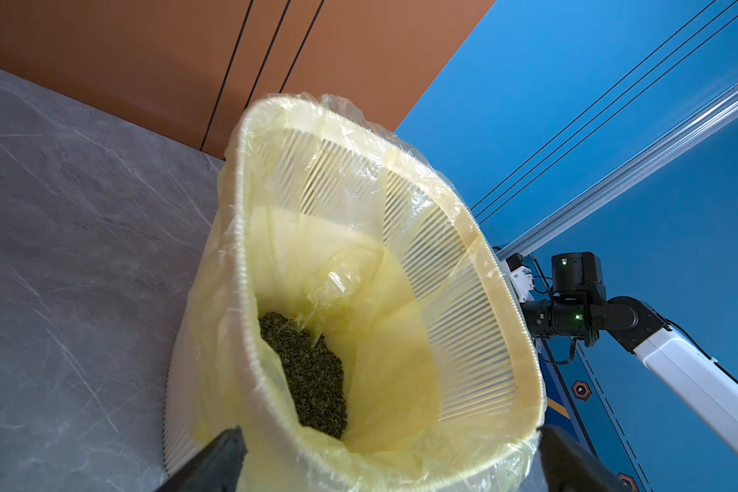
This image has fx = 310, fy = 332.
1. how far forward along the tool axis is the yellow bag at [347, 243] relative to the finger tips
roughly 26.9 cm
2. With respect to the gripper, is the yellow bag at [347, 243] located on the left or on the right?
left
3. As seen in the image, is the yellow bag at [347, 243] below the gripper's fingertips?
no
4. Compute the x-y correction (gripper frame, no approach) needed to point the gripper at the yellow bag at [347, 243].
5.5 cm left / 4.7 cm down
